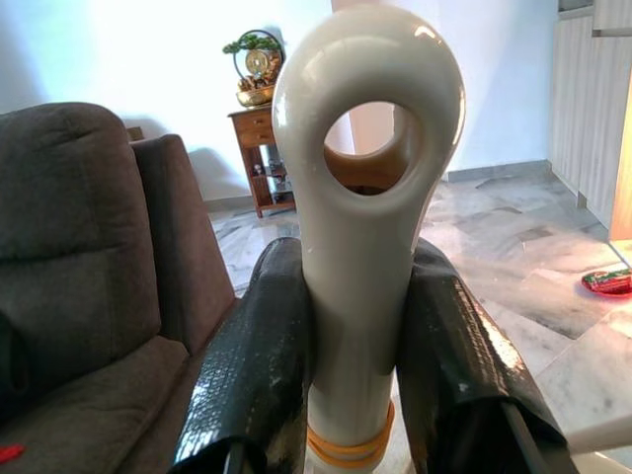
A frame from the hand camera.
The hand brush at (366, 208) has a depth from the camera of 6.2 centimetres.
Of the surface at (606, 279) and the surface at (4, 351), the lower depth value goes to the surface at (4, 351).
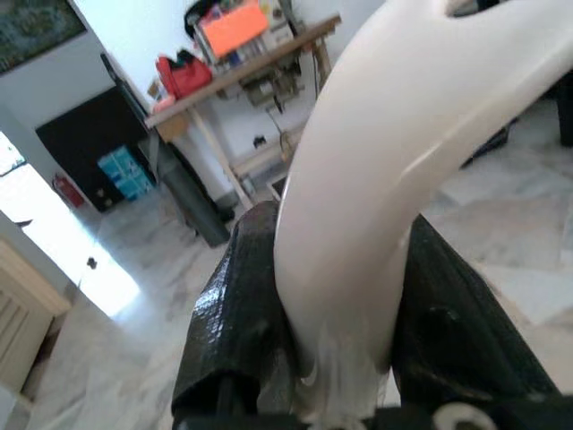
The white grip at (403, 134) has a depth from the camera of 6.6 centimetres.
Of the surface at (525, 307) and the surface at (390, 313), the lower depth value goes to the surface at (390, 313).
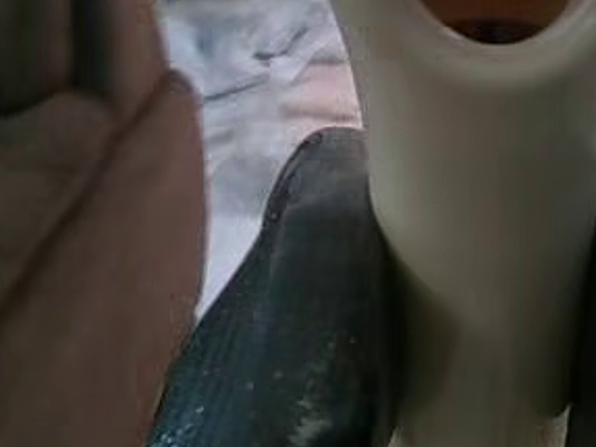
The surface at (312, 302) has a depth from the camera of 6.3 centimetres.
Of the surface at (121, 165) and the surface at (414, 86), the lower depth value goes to the surface at (414, 86).
